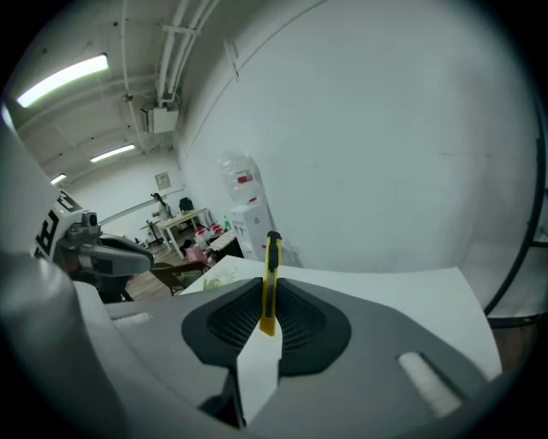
If you measured straight from the spot at pixel 259,122 to the spot at pixel 292,231 with a ruler, what would you get?
Answer:
approximately 0.954 metres
What's the depth to the spot at pixel 292,231?
Answer:
approximately 1.114 metres
which is deeper the spot at pixel 176,189 or the spot at pixel 310,219
Answer:
the spot at pixel 176,189
I need to know which of the spot at pixel 256,153 and the spot at pixel 308,104 is farther from the camera.
Answer:
the spot at pixel 256,153
At what distance from the camera does the spot at pixel 259,122 appear?
Answer:
approximately 0.894 metres
Along the viewing direction, how far away is the spot at pixel 358,188?
Answer:
approximately 0.619 metres
How long would a straight line from the spot at pixel 176,189 to the spot at pixel 310,219 be?
Answer:
approximately 4.760 metres
What is the true 3D distance from the spot at pixel 256,153 to the spot at pixel 308,104?
Answer:
approximately 0.584 metres
